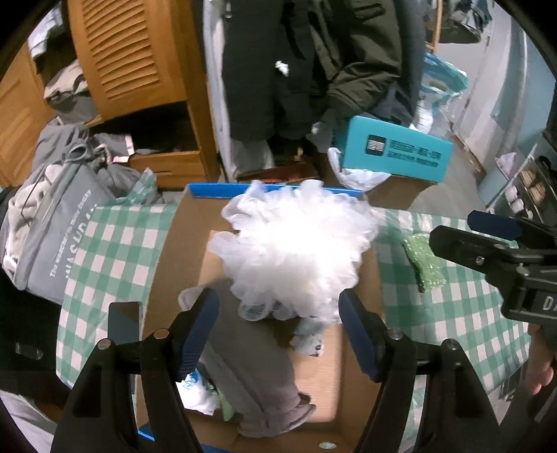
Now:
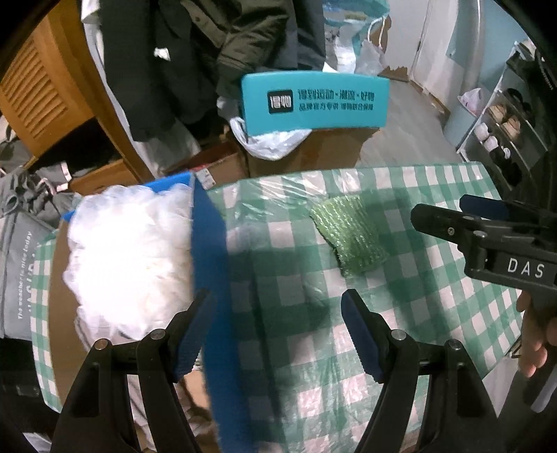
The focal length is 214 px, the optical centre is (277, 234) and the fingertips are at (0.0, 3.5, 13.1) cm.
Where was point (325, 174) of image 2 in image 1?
[412, 215]
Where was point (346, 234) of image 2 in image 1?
[424, 261]
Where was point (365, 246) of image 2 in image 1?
[434, 272]
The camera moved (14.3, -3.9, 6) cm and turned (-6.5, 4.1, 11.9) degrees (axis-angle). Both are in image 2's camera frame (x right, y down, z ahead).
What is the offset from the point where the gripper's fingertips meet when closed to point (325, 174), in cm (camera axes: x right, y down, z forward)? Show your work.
Same point in image 1: (412, 215)
Lens distortion: too large to triangulate
Depth by eye ≈ 29.0 cm
Right of the camera ≈ 6.8 cm
Down from the camera ≈ -8.5 cm
Offset = (right, down, depth) − fingertips = (6.8, -8.5, 29.0) − (0.0, 3.5, 13.1) = (6.8, -12.0, 15.9) cm
Would the fingertips close on that exact spot? no
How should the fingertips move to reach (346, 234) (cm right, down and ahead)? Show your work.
Same point in image 1: (424, 261)
Lens distortion: too large to triangulate
Depth by eye ≈ 25.7 cm
Right of the camera ≈ 8.6 cm
Down from the camera ≈ -0.1 cm
Offset = (right, down, depth) − fingertips = (8.6, -0.1, 25.7) − (0.0, 3.5, 13.1) = (8.6, -3.6, 12.6) cm
Would the fingertips close on that exact spot? no
